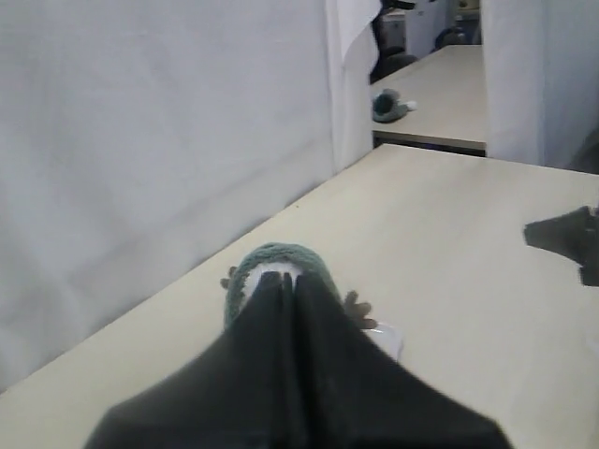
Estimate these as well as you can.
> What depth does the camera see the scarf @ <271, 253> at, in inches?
22.3 in
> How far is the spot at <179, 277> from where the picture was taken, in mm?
908 mm
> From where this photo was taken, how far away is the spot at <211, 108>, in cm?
89.2 cm
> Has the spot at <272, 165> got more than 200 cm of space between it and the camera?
nope
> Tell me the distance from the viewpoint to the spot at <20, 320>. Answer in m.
0.699 m
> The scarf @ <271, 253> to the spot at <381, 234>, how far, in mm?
421 mm
